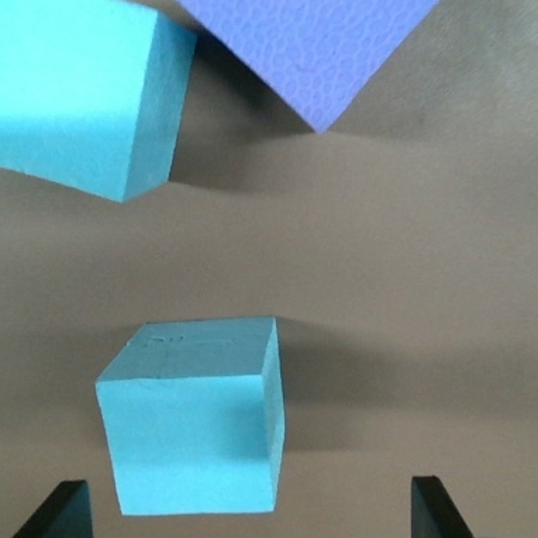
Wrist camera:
[request] In a mirror-image copy of the picture, is the light blue block seen at 66,79 farther left than the light blue matte cube seen at 192,403?
[reply] no
[request] Measured horizontally, which is nearer the right border of the photo: the light blue matte cube seen at 192,403 or the light blue block seen at 66,79?
[reply] the light blue matte cube
